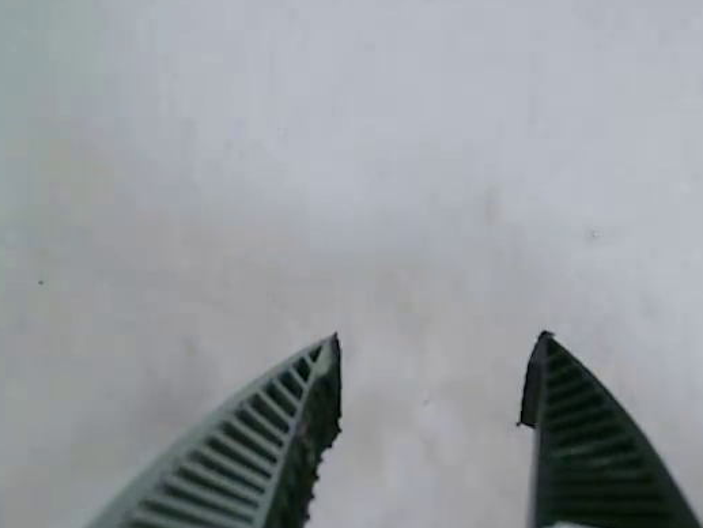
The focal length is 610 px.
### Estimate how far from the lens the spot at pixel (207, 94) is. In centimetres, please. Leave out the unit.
16.5

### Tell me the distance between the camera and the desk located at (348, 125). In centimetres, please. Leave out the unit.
16.5

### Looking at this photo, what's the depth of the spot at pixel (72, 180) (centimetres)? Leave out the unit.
16.0

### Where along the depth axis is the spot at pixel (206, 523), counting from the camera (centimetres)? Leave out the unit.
8.4

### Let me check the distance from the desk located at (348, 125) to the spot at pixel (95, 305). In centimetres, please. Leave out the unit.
7.9

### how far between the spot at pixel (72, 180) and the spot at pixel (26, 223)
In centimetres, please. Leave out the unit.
1.5

